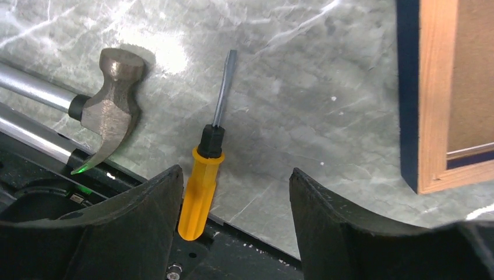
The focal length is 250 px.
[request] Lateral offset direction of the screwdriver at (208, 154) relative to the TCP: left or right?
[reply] To grasp the screwdriver at (208, 154), the jaws have to slide left.
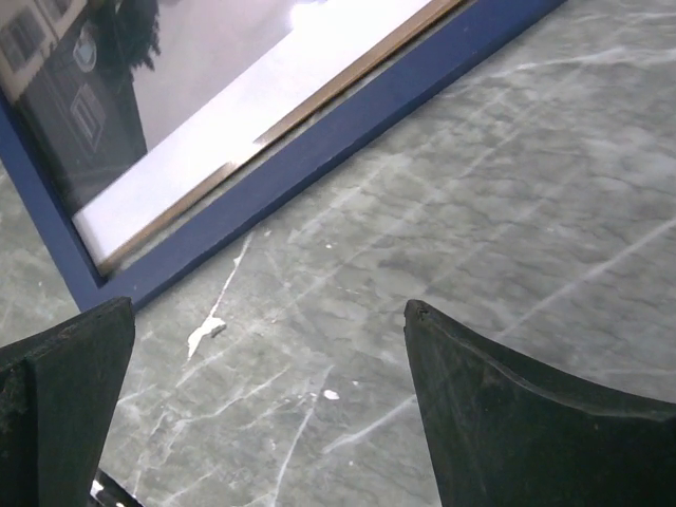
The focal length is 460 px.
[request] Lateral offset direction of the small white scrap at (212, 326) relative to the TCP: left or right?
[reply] To grasp the small white scrap at (212, 326), the jaws have to slide left.
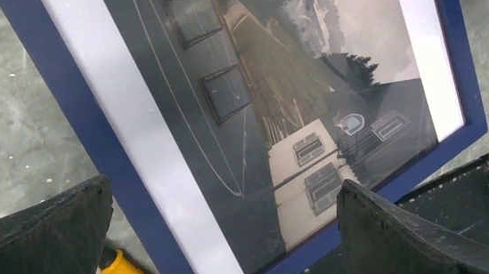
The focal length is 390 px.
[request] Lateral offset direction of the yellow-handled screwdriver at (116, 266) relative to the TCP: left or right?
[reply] To grasp the yellow-handled screwdriver at (116, 266), the jaws have to slide left.
